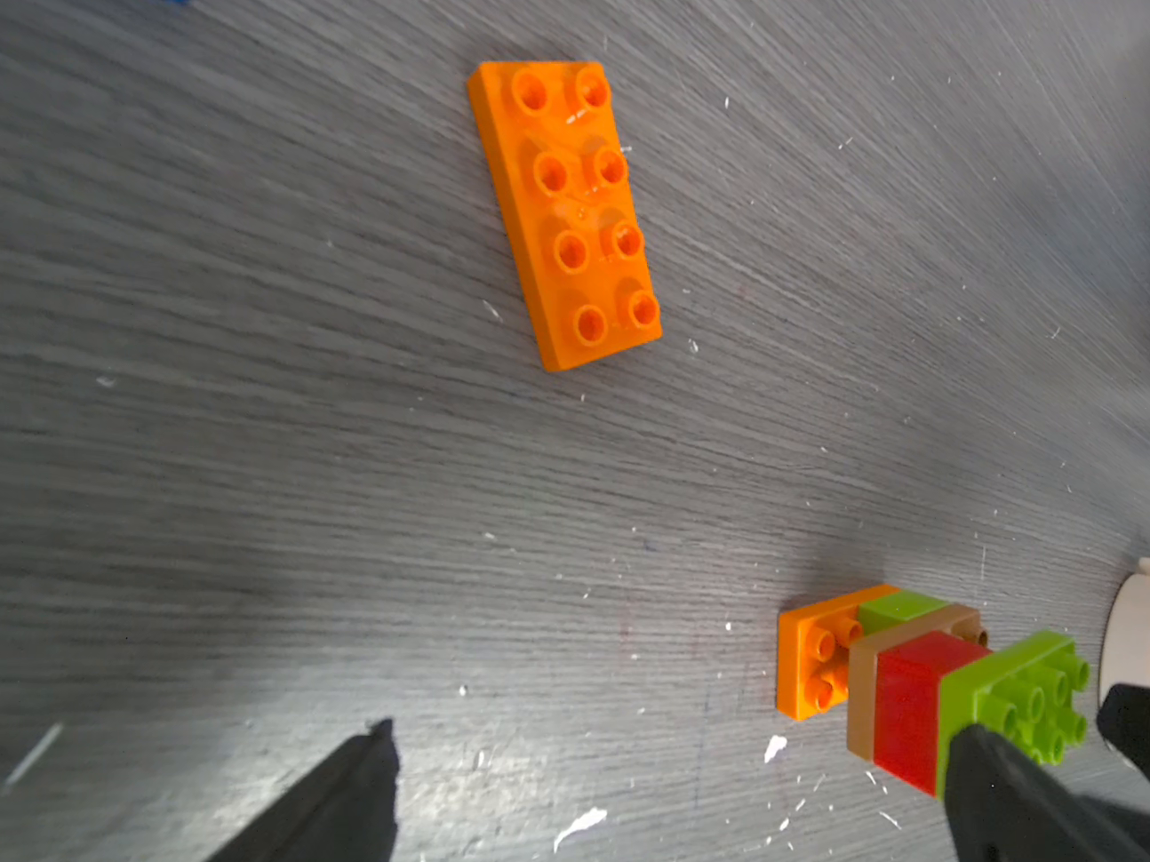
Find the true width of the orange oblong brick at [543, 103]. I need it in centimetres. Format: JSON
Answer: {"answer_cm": 3}
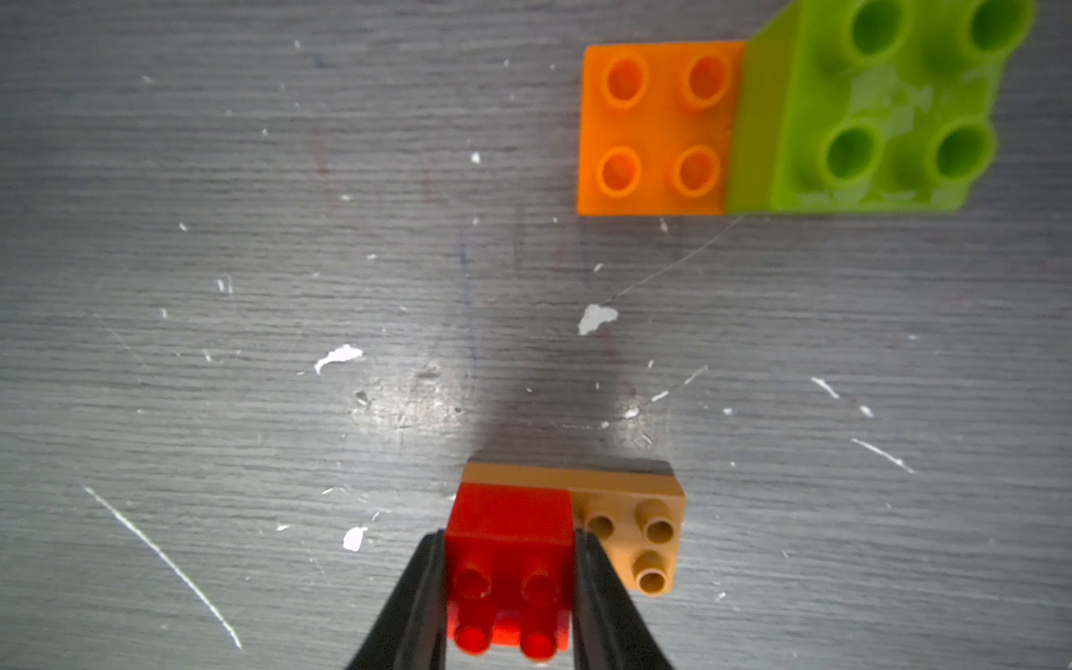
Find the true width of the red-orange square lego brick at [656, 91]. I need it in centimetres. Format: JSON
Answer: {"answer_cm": 3}
